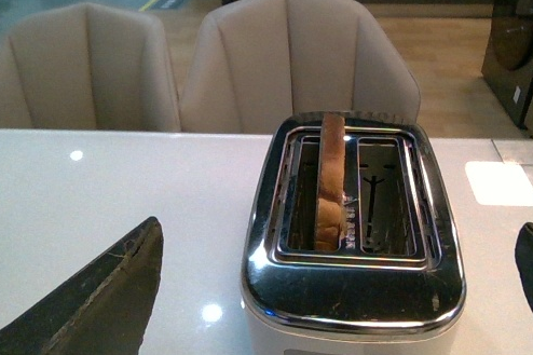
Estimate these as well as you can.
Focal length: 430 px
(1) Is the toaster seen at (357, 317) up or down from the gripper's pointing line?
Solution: down
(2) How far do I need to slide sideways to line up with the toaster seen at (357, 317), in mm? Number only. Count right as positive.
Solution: 24
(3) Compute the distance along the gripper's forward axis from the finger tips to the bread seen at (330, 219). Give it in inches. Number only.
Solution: 6.7
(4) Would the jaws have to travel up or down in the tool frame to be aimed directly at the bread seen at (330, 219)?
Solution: down
